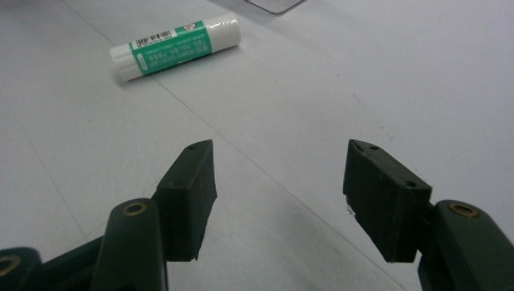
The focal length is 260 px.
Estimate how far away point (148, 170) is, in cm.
15.9
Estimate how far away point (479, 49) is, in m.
0.205
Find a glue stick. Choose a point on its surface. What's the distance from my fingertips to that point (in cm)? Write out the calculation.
Where the fingertips would meet: pixel (277, 165), depth: about 11.2 cm
Glue stick: pixel (176, 49), depth: about 19.5 cm
Ahead = object depth - fingertip depth = 19.5 - 11.2 = 8.3 cm
Right of the fingertips: about -6.8 cm
Down from the fingertips: about -8.0 cm
Total distance = sqrt(ahead^2 + right^2 + down^2) = sqrt(8.3^2 + (-6.8)^2 + (-8.0)^2) = 13.4 cm
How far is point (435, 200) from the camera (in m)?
0.140
